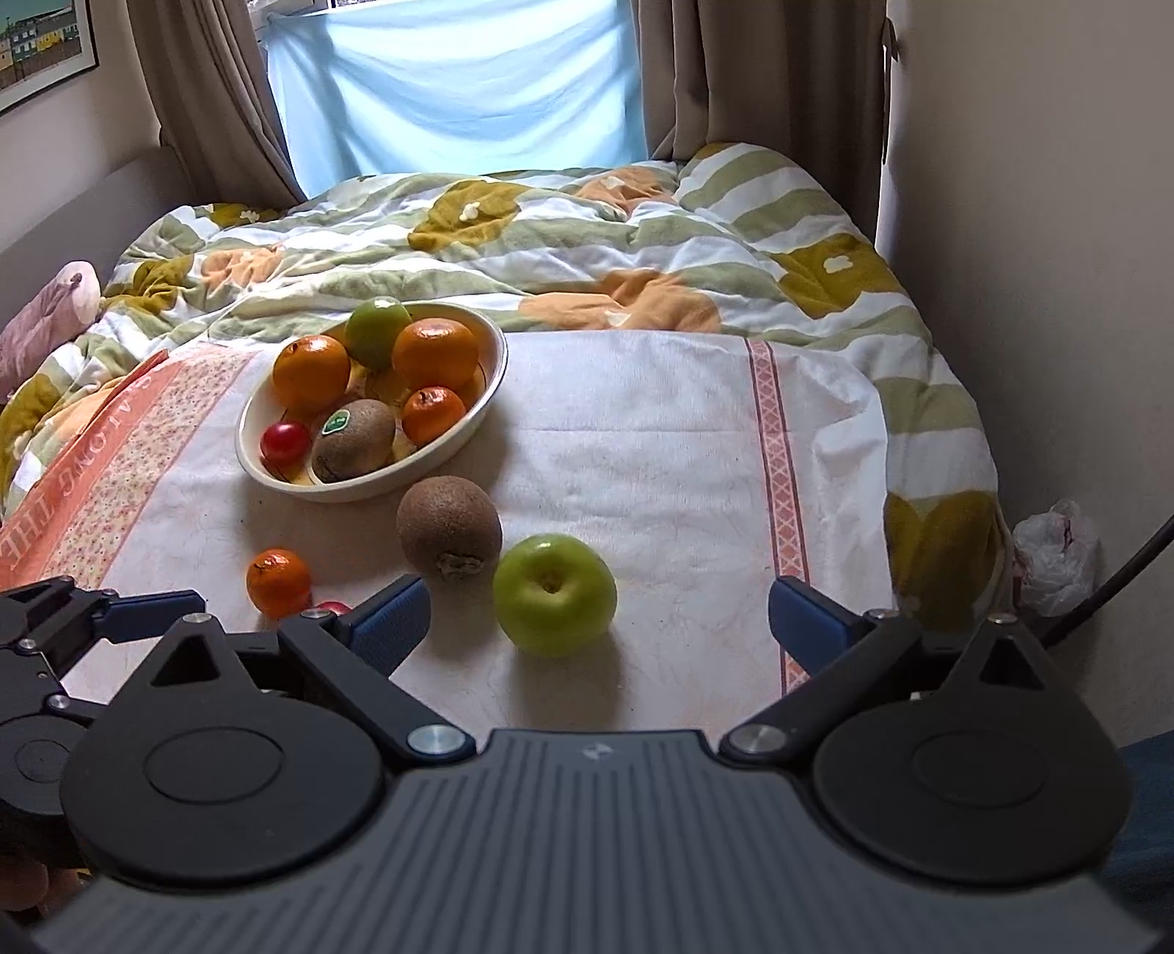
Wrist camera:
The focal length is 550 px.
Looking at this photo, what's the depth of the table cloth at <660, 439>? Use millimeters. 325 millimeters
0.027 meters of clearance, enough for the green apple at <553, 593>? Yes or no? no
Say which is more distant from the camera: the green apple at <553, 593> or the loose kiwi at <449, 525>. the loose kiwi
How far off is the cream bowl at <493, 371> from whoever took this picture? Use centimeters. 33.5 centimeters
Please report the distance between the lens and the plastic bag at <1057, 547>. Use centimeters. 49.6 centimeters
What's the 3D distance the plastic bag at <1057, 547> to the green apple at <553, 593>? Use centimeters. 66.7 centimeters
